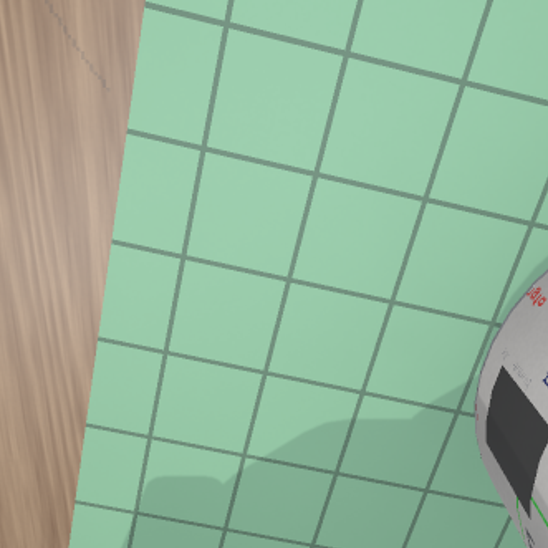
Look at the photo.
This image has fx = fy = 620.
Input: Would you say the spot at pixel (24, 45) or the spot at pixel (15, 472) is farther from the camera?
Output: The spot at pixel (15, 472).
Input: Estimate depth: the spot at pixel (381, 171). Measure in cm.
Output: Around 10.7cm.
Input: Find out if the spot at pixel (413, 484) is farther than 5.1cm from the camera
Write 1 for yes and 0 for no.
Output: 1
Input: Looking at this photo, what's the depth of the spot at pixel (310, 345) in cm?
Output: Around 11.7cm.
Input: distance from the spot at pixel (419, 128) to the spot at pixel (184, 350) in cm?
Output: Around 5.7cm.
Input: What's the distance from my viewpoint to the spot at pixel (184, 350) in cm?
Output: Around 11.7cm.
